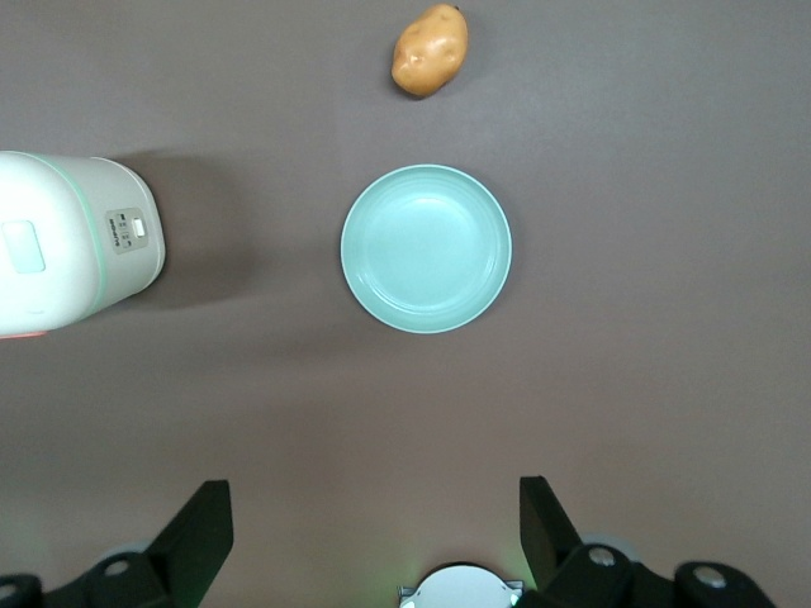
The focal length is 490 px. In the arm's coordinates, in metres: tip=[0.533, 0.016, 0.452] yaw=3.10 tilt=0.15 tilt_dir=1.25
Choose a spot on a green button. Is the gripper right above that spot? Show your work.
Green button: at (18, 233)
Where the gripper would land: (419, 249)
Gap right in the image ≈ -0.335 m
Gap up in the image ≈ 0.046 m
Image right, in the arm's axes = (cos(yaw), sin(yaw)) = (cos(3.10), sin(3.10)) = (-0.999, 0.042)
Image up, in the arm's axes = (-sin(yaw), cos(yaw)) = (-0.042, -0.999)
Move = gap right × image right + gap up × image up = -0.335 × (-0.999, 0.042) + 0.046 × (-0.042, -0.999) = (0.333, -0.060) m
Goal = tip + move = (0.533, 0.016) + (0.333, -0.060) = (0.866, -0.044) m
Distance to move = √(0.333² + (-0.060)²) = 0.338 m
Lined up (within 0.02 m)? 0.338 ≥ 0.02, so no
